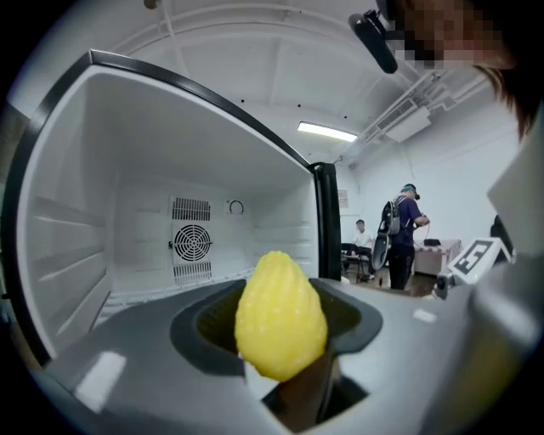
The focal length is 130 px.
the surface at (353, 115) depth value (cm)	210
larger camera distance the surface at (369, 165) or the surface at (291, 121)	surface at (369, 165)
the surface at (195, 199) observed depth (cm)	28
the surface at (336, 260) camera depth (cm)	26
